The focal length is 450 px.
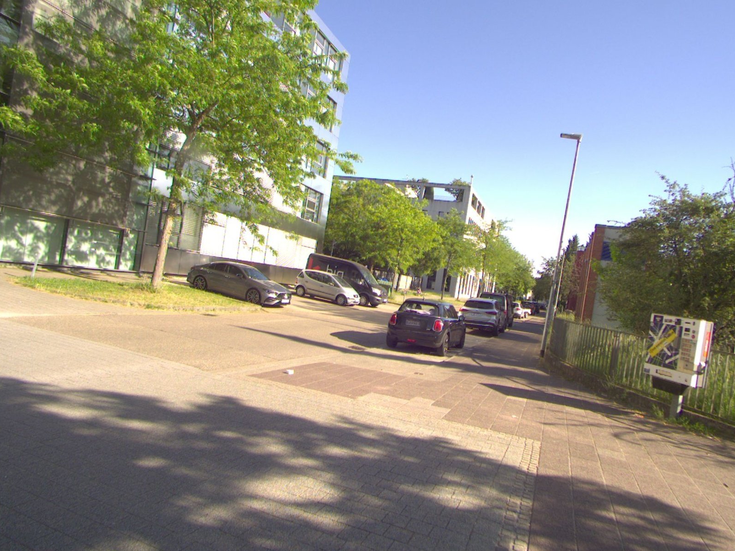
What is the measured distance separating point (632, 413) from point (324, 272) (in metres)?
19.7

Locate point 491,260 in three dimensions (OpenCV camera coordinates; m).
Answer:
(20.71, -2.45, 74.86)

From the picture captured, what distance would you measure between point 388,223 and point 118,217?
821 inches

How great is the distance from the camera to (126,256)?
21339 millimetres

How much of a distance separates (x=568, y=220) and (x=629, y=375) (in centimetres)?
635

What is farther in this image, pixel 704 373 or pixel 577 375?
pixel 577 375

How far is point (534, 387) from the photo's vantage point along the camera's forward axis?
869 cm

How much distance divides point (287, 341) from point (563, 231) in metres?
9.38

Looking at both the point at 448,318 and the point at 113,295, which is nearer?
the point at 448,318

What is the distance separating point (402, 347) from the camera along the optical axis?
13.1 meters

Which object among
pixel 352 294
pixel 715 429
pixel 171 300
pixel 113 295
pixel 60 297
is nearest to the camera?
pixel 715 429

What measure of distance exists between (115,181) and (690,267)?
20.3m

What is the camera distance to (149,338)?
8.85m

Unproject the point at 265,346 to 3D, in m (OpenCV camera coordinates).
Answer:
(-2.19, 1.48, 9.84)

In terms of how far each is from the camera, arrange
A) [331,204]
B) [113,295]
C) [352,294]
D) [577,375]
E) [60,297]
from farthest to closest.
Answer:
[331,204], [352,294], [113,295], [60,297], [577,375]

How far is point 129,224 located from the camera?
18.9 meters

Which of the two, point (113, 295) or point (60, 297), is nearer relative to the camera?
point (60, 297)

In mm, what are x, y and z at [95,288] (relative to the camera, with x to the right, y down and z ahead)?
(-8133, 371, 14089)

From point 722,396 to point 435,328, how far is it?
20.6 ft

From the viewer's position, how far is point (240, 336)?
10.6 m

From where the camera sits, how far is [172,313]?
43.1 ft

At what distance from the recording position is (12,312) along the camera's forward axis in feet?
31.8

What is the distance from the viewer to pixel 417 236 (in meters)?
34.7
